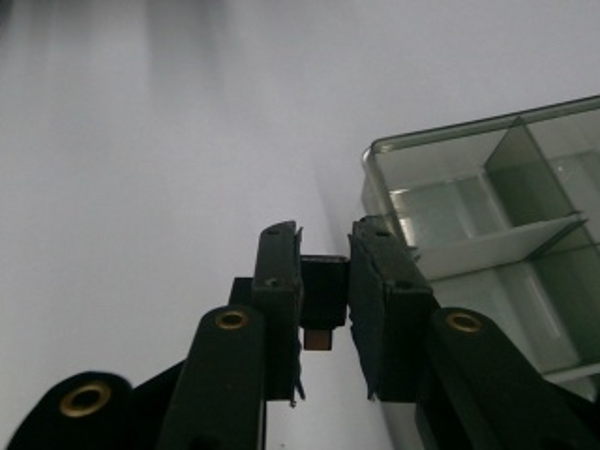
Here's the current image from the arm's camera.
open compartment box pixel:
<542, 235>
